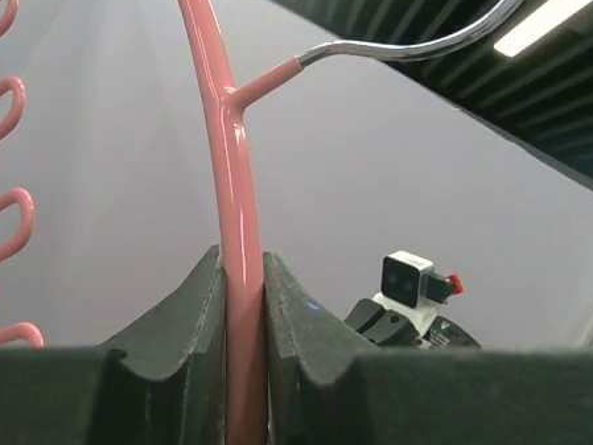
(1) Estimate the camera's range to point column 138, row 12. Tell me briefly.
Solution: Estimated at 84.6 centimeters.
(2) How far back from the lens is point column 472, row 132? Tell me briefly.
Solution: The depth is 85.5 centimeters.
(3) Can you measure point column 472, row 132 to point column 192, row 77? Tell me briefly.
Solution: Just about 46.6 centimeters.
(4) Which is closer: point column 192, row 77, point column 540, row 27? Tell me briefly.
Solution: Point column 192, row 77, I think.
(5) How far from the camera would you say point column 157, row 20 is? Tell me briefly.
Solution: 84.6 centimeters or so.
